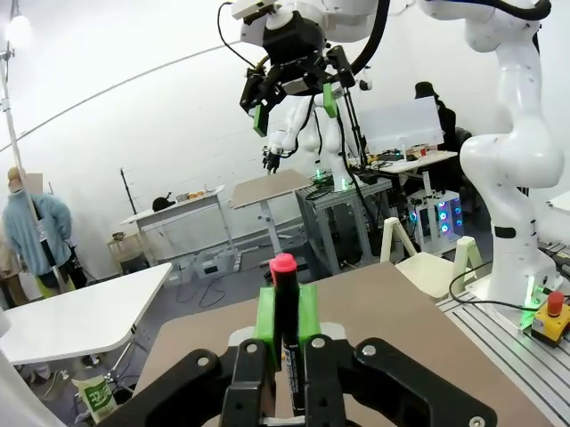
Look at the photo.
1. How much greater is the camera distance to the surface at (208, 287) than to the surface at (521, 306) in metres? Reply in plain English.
The front-to-back separation from the surface at (521, 306) back to the surface at (208, 287) is 2.68 meters.
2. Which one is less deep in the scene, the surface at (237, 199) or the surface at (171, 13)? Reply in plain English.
Comparing the surface at (237, 199) and the surface at (171, 13), the smaller distance from the camera belongs to the surface at (237, 199).
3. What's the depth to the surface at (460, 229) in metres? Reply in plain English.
The surface at (460, 229) appears at a camera distance of 2.65 meters.
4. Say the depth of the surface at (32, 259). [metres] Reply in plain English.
The distance between the lens and the surface at (32, 259) is 1.99 meters.
